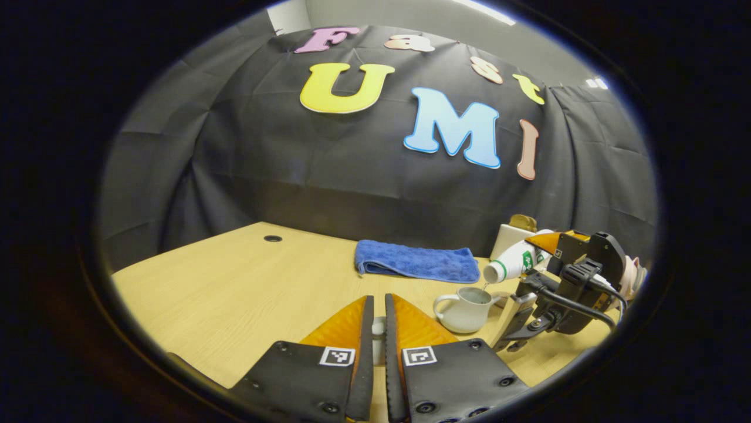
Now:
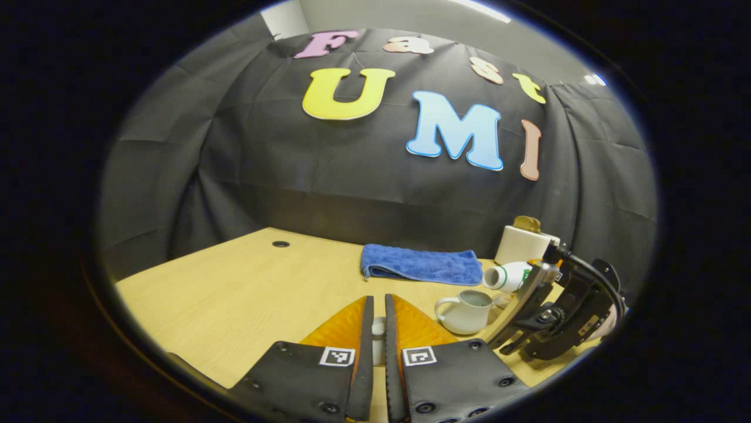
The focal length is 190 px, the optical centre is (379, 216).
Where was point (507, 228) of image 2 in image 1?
[503, 226]
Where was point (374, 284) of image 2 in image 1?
[369, 281]
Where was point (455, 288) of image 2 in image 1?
[452, 285]
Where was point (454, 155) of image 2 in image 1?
[451, 151]
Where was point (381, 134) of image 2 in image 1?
[379, 129]
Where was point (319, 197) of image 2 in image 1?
[313, 191]
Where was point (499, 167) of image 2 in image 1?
[496, 165]
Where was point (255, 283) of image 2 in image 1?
[246, 278]
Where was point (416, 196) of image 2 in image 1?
[412, 192]
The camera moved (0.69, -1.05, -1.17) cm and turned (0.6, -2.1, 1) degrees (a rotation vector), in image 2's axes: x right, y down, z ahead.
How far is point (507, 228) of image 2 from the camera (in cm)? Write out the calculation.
Same point in image 1: (503, 226)
Lens distortion: too large to triangulate
Depth ≈ 64.7 cm
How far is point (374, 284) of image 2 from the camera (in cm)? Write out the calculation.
Same point in image 1: (369, 281)
Lens distortion: too large to triangulate
Depth ≈ 41.7 cm
